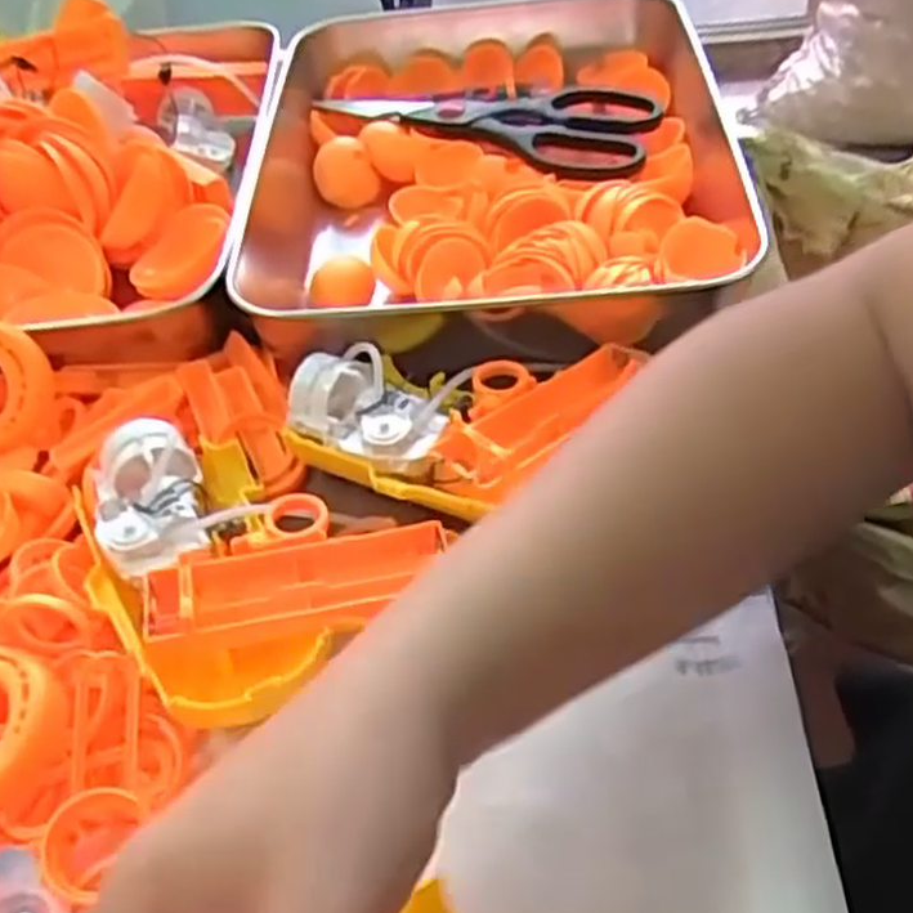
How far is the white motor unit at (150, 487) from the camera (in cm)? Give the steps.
Edges: (143, 417), (143, 574)
True size ≈ 6.1 cm
Apparent size = 574 - 417 = 157 px
Focal length ≈ 970 px
Distance from the camera = focal length * true size / apparent size = 970 * 6.1 / 157 = 37.7 cm
